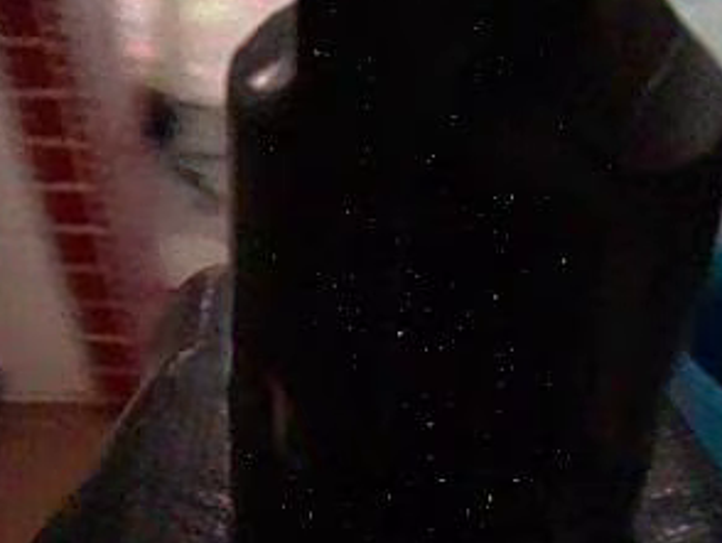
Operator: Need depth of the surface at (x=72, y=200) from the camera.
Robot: 35.3 in
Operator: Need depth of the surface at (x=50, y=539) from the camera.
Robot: 2.5 in
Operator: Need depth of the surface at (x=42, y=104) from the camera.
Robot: 32.6 in
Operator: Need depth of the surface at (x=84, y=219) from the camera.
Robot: 35.8 in
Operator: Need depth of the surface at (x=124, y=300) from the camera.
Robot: 38.7 in
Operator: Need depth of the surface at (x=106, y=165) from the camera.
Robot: 35.6 in
